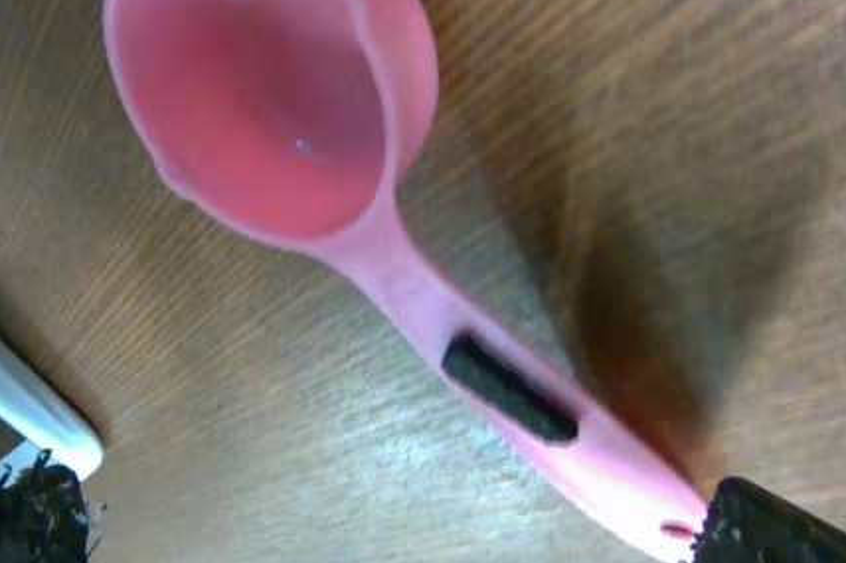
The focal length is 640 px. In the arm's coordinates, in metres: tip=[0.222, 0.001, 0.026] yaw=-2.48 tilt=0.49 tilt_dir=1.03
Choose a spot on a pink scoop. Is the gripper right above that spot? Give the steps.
Pink scoop: at (269, 40)
Going straight down, the gripper lands at: (471, 386)
Gap right in the image ≈ -0.038 m
Gap up in the image ≈ 0.056 m
Image right, in the arm's axes = (cos(yaw), sin(yaw)) = (cos(-2.48), sin(-2.48)) = (-0.789, -0.614)
Image up, in the arm's axes = (-sin(yaw), cos(yaw)) = (0.614, -0.789)
Move = gap right × image right + gap up × image up = -0.038 × (-0.789, -0.614) + 0.056 × (0.614, -0.789) = (0.064, -0.021) m
Target = tip + move = (0.222, 0.001) + (0.064, -0.021) = (0.286, -0.020) m
Length of the move = √(0.064² + (-0.021)²) = 0.067 m
Lined up (within 0.02 m)? 0.067 ≥ 0.02, so no
